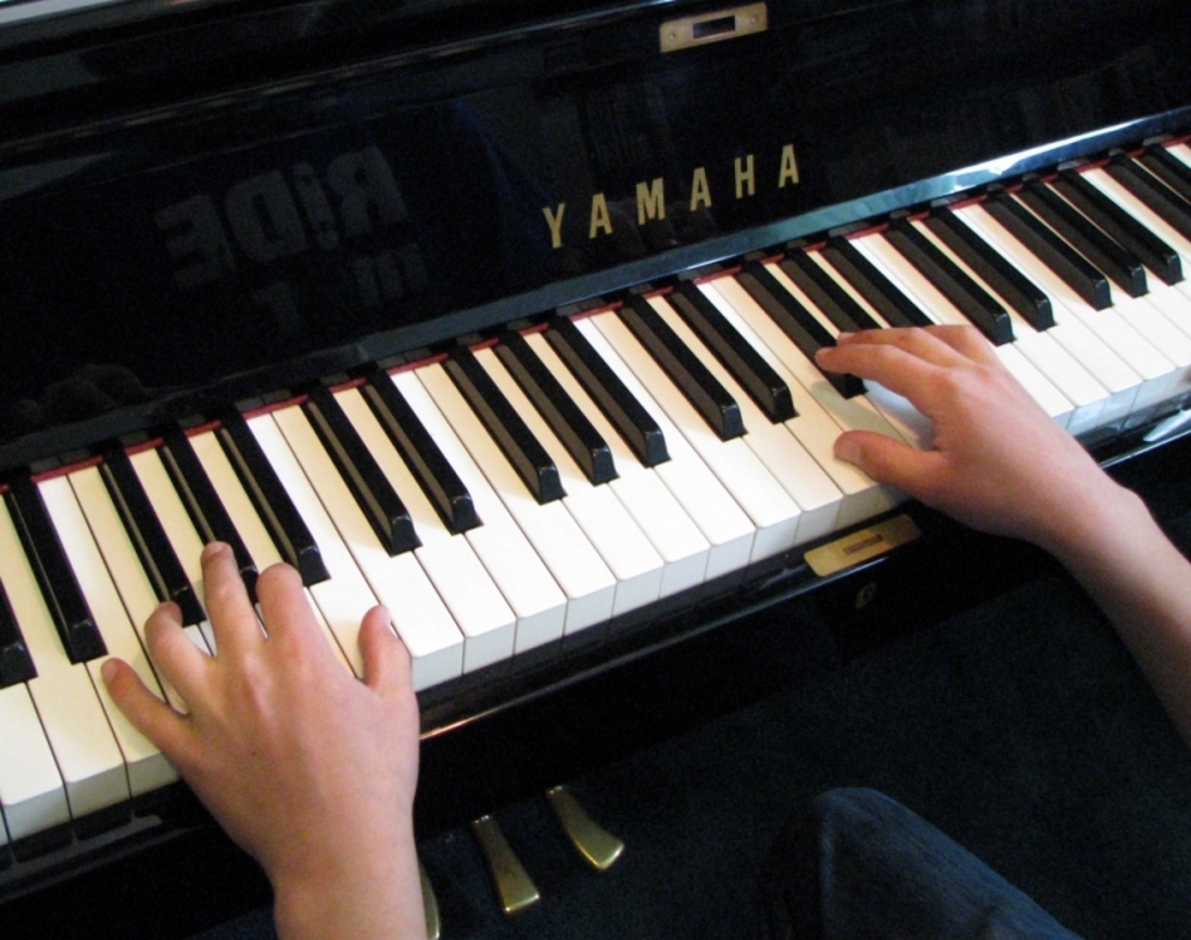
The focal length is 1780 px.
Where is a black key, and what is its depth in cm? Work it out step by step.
Pixel: (149, 537)
Edges: (106, 453), (193, 624)
Size in pixels = sqrt((193 - 106)**2 + (624 - 453)**2) = 192 px
True size ~ 7.7 cm
Distance = focal length * true size / size in pixels = 1780 * 7.7 / 192 = 71.4 cm
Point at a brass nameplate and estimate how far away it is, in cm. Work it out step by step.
Pixel: (862, 545)
Edges: (810, 565), (917, 526)
Size in pixels = sqrt((917 - 810)**2 + (565 - 526)**2) = 114 px
True size ~ 5.0 cm
Distance = focal length * true size / size in pixels = 1780 * 5.0 / 114 = 78.1 cm
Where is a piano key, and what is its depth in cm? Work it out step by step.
Pixel: (112, 632)
Edges: (61, 477), (154, 787)
Size in pixels = sqrt((154 - 61)**2 + (787 - 477)**2) = 324 px
True size ~ 12.6 cm
Distance = focal length * true size / size in pixels = 1780 * 12.6 / 324 = 69.2 cm
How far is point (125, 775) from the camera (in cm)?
66.3
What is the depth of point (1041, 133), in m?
0.890
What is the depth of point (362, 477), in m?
0.736
